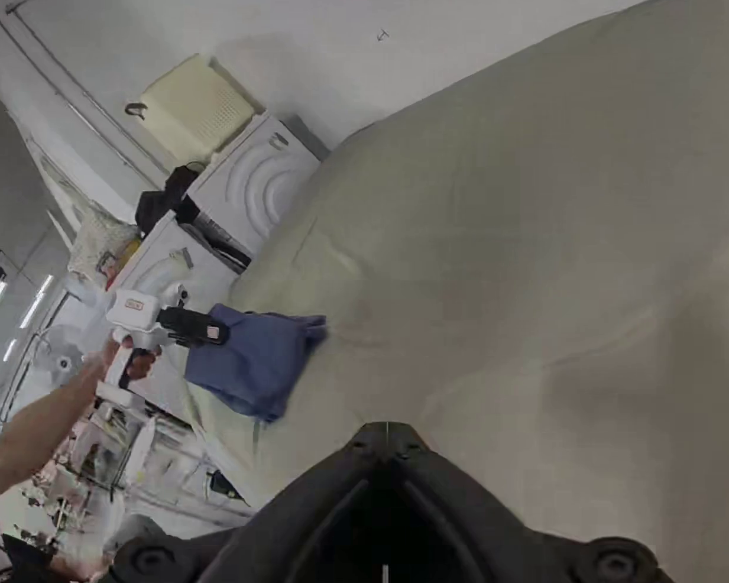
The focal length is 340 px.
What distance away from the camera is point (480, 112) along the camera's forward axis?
58.1 cm

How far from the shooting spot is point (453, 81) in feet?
3.212

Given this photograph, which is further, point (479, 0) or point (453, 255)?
point (479, 0)

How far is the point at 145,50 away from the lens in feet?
4.553

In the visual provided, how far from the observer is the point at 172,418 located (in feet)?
3.284

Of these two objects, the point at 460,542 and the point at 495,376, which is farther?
the point at 495,376

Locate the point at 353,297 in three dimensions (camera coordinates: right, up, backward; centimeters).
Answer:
(-1.5, -0.8, -46.3)

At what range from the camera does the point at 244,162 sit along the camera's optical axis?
1.229 metres

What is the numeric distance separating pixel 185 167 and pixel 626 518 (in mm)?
1750

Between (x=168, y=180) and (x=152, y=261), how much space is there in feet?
1.941

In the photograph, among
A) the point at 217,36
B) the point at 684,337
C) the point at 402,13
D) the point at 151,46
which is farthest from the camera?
the point at 151,46

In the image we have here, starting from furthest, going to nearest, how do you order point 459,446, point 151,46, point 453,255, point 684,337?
point 151,46 > point 453,255 > point 459,446 > point 684,337

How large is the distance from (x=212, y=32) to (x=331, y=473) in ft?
5.960

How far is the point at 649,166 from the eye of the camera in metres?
0.226

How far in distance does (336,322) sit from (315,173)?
0.993 meters

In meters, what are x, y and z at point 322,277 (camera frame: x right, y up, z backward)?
(-0.073, 0.025, -0.579)

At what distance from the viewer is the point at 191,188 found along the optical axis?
108.7 cm

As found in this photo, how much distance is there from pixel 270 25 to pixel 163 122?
624mm

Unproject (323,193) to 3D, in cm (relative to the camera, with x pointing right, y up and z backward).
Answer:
(-12.4, 29.1, -96.7)

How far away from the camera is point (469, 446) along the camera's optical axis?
8.73 inches

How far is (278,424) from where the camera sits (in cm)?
41.1

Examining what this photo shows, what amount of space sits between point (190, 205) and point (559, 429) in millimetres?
1283
